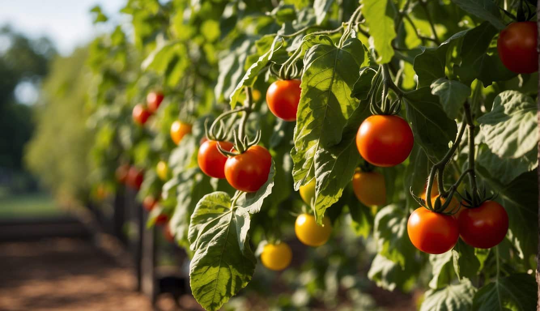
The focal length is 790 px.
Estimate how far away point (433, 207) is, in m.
0.826
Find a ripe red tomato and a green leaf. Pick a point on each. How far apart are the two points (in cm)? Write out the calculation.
Ripe red tomato: at (384, 140), depth ≈ 77.8 cm
Green leaf: at (324, 102), depth ≈ 81.5 cm
Difference in the image plane ≈ 6.9 cm
Depth difference = 81.5 - 77.8 = 3.7 cm
Straight-line distance = √(difference in the image plane² + depth difference²) = √(6.9² + 3.7²) = 7.8 cm
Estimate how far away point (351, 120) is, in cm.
82.5
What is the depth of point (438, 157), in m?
0.815
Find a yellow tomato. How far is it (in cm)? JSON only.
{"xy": [312, 230], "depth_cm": 104.6}
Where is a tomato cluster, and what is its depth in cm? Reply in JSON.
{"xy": [457, 226], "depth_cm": 82.5}
